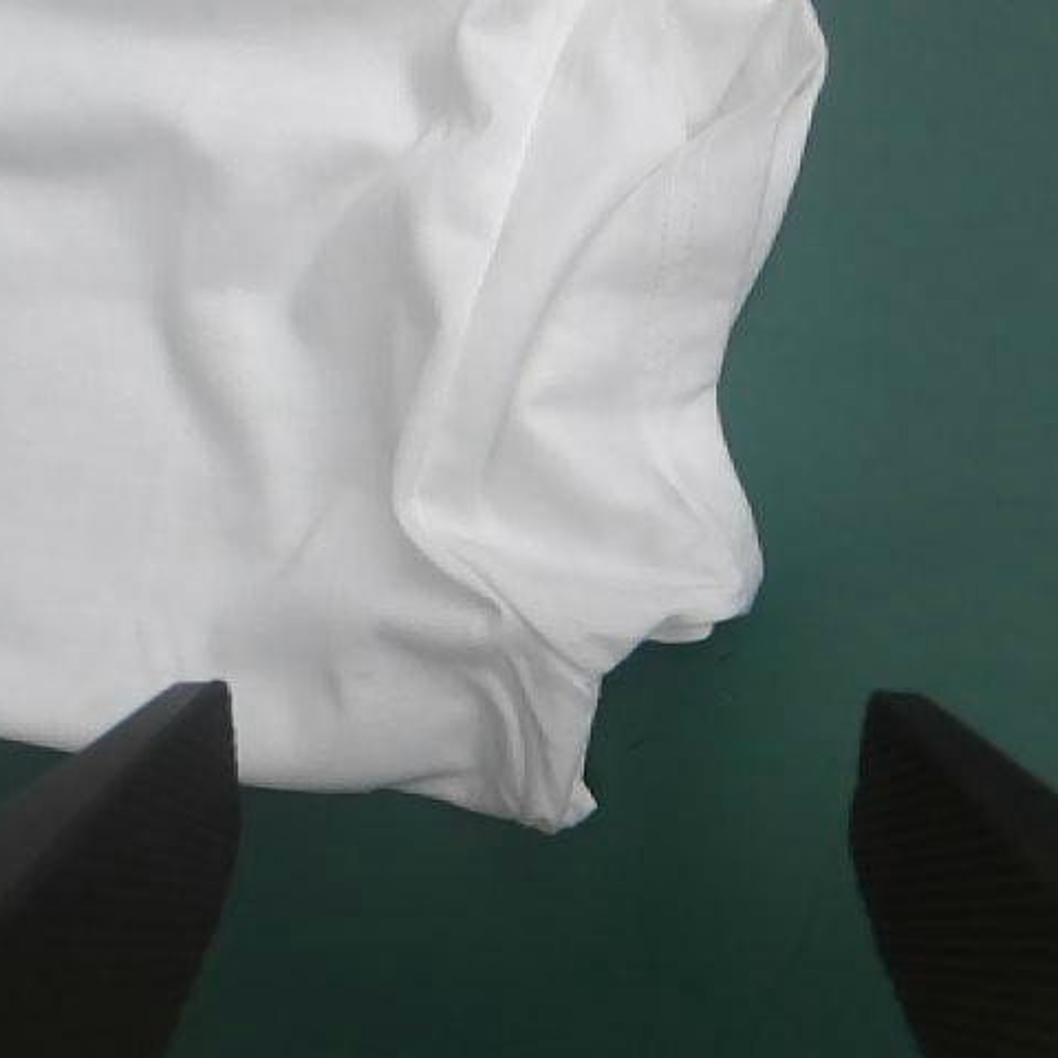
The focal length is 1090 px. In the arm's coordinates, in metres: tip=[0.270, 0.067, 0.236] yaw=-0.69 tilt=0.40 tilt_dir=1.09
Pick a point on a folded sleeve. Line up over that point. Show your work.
Folded sleeve: pixel (605, 441)
Spot straight below the gripper: (588, 637)
Error right in the picture ≈ 0.003 m
Error up in the picture ≈ 0.047 m
Picture right, in the arm's axes = (cos(yaw), sin(yaw)) = (cos(-0.69), sin(-0.69)) = (0.771, -0.637)
Picture up, in the arm's axes = (-sin(yaw), cos(yaw)) = (0.637, 0.771)
Move = error right × picture right + error up × picture up = 0.003 × (0.771, -0.637) + 0.047 × (0.637, 0.771) = (0.032, 0.034) m
New position = tip + move = (0.270, 0.067) + (0.032, 0.034) = (0.302, 0.101) m
Length of the move = √(0.032² + 0.034²) = 0.047 m
Lined up to begin with (within 0.02 m)? 0.047 ≥ 0.02, so no
